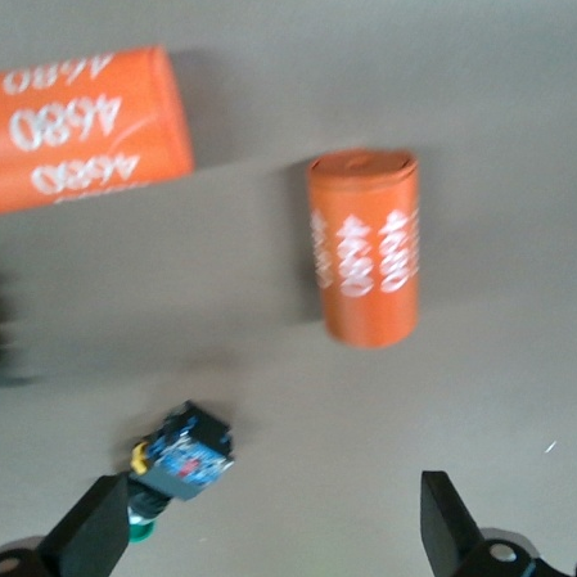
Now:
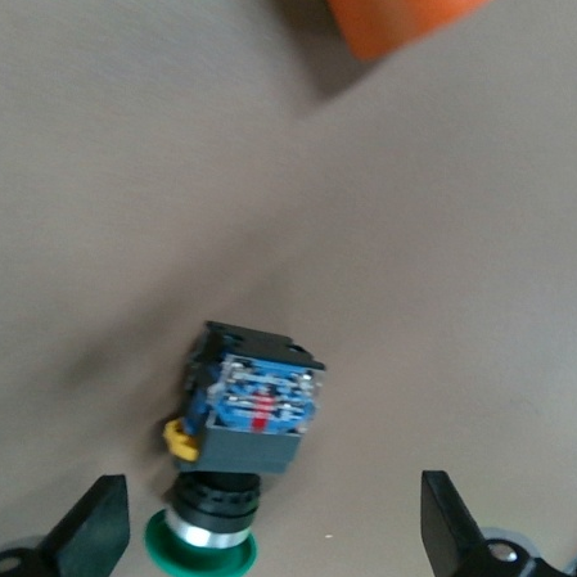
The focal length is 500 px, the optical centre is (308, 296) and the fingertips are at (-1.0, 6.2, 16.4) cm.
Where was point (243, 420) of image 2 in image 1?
[174, 469]
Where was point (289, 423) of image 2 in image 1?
[199, 480]
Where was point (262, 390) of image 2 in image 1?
[191, 459]
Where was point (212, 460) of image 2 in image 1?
[149, 479]
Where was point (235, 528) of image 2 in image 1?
[146, 516]
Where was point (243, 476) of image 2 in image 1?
[163, 493]
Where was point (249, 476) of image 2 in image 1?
[166, 495]
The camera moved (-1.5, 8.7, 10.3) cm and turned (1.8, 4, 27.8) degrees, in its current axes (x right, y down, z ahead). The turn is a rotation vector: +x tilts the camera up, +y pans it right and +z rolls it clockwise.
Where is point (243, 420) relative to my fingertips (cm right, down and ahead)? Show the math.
In image 1: (174, 469)
Lens distortion: small
Without the rotation = (174, 469) rotated by (-1.8, -4, -27.8) degrees = (239, 541)
Parallax in y = 541 - 420 = 121 px
Pixels from centre = 541 - 296 = 245 px
Depth = (focal length × move down - pixels from centre × move ahead) / parallax = (500 × 8.7 - 245 × 10.3) / 121 = (4350 - 2523.5) / 121 = 1826.5 / 121 = 15.1 cm
Right of the camera = (x - centre x) × depth / focal length = (243 - 308) × 15.1 / 500 = -2.0 cm
Down from the camera = (y - centre y) × depth / focal length = (420 - 296) × 15.1 / 500 = 3.7 cm
Offset = (right, down, depth) - fingertips = (-2.0, 3.7, 15.1) - (-1.0, 6.2, 16.4) = (-1.0, -2.5, -1.3) cm
Between the fingers? no
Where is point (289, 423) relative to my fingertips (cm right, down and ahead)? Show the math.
In image 1: (199, 480)
Lens distortion: small
Without the rotation = (199, 480) rotated by (-1.8, -4, -27.8) degrees = (267, 539)
Parallax in y = 539 - 423 = 116 px
Pixels from centre = 539 - 296 = 243 px
Depth = (focal length × move down - pixels from centre × move ahead) / parallax = (500 × 8.7 - 243 × 10.3) / 116 = (4350 - 2502.9) / 116 = 1847.1 / 116 = 15.9 cm
Right of the camera = (x - centre x) × depth / focal length = (289 - 308) × 15.9 / 500 = -0.6 cm
Down from the camera = (y - centre y) × depth / focal length = (423 - 296) × 15.9 / 500 = 4.0 cm
Offset = (right, down, depth) - fingertips = (-0.6, 4.0, 15.9) - (-1.0, 6.2, 16.4) = (0.4, -2.2, -0.5) cm
Between the fingers? no
